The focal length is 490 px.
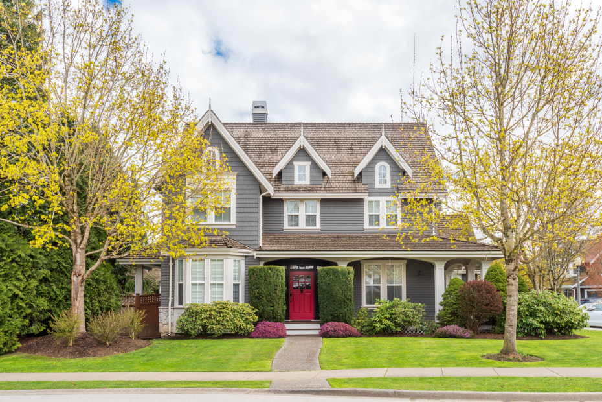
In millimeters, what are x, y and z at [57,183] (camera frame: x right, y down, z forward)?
(-7704, -564, 15445)

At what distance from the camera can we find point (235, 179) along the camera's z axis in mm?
20531

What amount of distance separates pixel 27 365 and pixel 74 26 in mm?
10581

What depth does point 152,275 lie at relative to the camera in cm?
3934

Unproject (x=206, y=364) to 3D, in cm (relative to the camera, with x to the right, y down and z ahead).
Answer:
(-246, 427, 1274)

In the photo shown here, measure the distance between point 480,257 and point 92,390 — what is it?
51.8ft

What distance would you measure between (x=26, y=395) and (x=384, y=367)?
783cm

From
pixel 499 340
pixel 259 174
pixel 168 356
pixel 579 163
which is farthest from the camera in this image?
pixel 259 174

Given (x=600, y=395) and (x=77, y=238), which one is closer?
(x=600, y=395)

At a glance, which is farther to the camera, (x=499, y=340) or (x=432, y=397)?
(x=499, y=340)

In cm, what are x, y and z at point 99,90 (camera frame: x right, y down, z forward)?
(-661, -362, 1597)

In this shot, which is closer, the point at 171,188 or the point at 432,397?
the point at 432,397

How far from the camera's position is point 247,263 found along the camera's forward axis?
2023cm

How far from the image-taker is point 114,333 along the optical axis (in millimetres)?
15180

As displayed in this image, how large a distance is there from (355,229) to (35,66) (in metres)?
14.0

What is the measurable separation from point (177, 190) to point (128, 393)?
9.39 metres

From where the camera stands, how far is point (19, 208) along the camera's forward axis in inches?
623

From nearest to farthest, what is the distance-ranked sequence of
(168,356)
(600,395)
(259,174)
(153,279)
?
(600,395) → (168,356) → (259,174) → (153,279)

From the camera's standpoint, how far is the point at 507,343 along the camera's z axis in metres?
12.7

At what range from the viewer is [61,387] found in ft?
33.1

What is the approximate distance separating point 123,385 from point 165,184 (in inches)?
353

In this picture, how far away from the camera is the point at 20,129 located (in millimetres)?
15375

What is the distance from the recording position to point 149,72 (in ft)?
54.8
